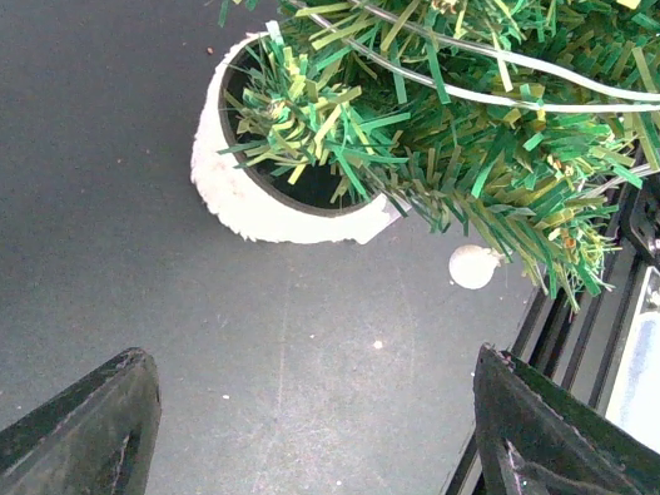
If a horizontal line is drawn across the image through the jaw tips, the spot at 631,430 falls below it.
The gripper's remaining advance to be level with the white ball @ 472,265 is 7.5 cm.
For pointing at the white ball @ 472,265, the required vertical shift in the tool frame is down.
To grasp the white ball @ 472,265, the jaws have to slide right.
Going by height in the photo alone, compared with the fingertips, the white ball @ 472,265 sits higher.
